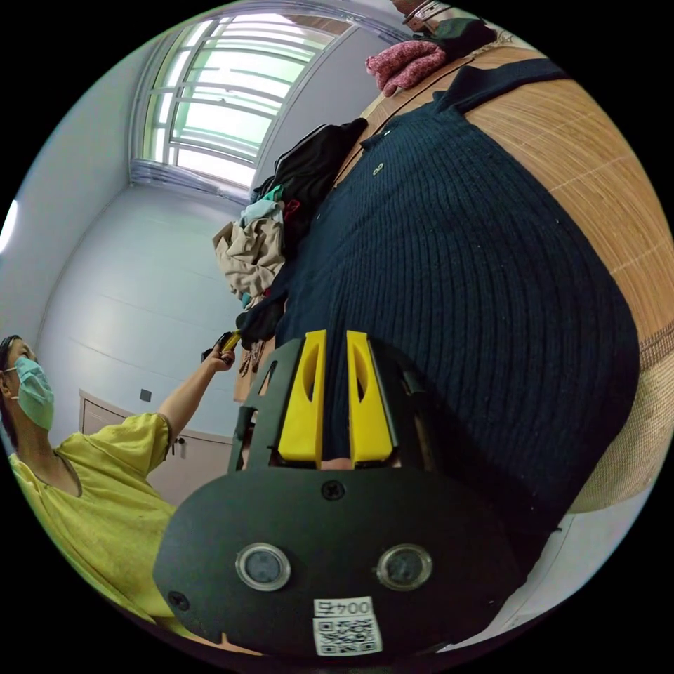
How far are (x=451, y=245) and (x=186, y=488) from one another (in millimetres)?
3079

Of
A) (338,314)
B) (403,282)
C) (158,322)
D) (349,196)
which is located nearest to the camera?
(403,282)

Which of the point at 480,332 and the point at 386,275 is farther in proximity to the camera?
the point at 386,275

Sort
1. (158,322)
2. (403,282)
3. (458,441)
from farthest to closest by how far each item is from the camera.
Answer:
1. (158,322)
2. (403,282)
3. (458,441)

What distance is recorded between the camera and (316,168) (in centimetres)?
77.2

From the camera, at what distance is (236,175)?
7.081 ft

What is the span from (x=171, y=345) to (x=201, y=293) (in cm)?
81.0

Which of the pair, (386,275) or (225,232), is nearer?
(386,275)

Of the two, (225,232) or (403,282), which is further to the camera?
(225,232)

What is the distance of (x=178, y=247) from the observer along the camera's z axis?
2.094 meters

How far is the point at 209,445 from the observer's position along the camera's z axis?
2.028 meters

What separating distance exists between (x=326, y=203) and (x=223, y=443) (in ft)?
9.283

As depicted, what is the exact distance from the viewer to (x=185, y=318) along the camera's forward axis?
7.104ft

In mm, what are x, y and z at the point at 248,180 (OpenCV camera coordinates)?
(-1319, -2493, 2259)

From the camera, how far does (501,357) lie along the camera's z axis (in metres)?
0.105

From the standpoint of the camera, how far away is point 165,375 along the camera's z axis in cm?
193.1

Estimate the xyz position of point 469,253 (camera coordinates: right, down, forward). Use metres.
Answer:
(0.124, -0.080, 0.143)

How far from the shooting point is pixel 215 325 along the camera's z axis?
2425mm

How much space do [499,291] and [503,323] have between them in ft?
0.087

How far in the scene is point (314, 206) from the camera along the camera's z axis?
83.7 cm

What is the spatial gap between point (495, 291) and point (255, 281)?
44.77 inches

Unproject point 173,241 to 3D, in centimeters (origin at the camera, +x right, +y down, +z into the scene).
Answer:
(-231.4, -142.7, 203.9)

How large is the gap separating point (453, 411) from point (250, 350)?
54.31 inches
